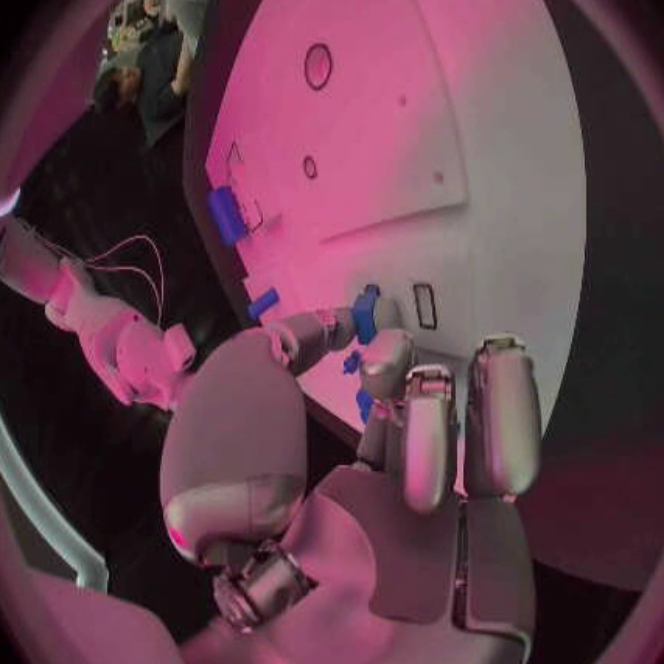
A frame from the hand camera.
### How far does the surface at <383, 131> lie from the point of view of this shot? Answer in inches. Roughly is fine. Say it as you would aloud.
Three inches

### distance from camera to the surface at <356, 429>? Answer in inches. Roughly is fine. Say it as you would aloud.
Thirteen inches

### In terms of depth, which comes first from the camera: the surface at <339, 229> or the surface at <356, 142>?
The surface at <356, 142>

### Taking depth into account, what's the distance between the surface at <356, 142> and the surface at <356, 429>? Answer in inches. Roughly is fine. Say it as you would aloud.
Twelve inches

